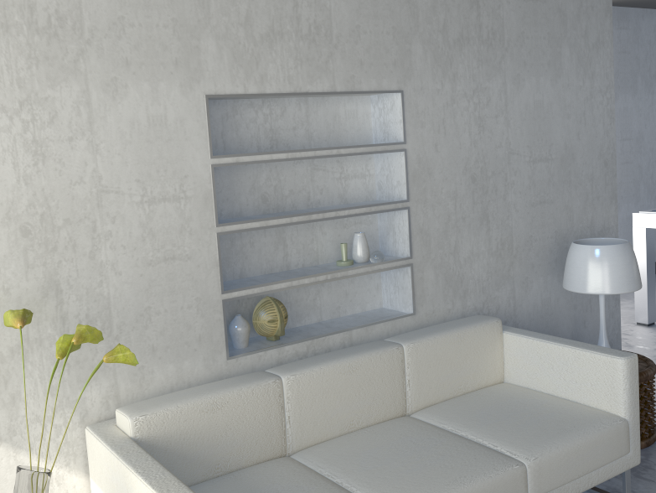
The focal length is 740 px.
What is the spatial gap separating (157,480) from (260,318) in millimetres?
1014

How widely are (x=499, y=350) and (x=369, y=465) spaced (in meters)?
1.02

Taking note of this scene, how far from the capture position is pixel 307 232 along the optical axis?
10.5 ft

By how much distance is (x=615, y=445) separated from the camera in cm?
280

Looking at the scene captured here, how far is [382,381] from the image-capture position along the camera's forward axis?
115 inches

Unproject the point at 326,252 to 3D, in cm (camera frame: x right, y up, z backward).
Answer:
(-1, -3, -328)

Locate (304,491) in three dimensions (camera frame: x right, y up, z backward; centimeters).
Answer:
(-7, -77, -238)

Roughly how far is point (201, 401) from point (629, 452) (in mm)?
1641

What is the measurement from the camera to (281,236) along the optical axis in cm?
314

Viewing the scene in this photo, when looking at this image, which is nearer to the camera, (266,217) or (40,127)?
(40,127)

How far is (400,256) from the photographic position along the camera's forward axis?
3.33 meters

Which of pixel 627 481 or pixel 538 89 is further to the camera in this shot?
pixel 538 89

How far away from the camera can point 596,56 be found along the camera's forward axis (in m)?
3.91

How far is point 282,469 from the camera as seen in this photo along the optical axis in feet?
8.40

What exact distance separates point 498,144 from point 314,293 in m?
1.15

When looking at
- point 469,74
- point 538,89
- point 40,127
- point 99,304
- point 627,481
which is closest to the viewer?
point 40,127

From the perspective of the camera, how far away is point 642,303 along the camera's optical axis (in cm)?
541

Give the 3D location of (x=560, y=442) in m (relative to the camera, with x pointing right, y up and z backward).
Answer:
(0.82, -0.69, -2.65)

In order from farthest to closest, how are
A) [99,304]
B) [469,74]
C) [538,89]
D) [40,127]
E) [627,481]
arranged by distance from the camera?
1. [538,89]
2. [469,74]
3. [627,481]
4. [99,304]
5. [40,127]

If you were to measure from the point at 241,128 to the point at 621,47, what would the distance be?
493cm

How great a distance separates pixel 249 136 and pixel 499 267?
4.61 feet

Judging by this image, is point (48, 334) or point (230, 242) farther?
point (230, 242)

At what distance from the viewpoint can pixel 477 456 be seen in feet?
8.42
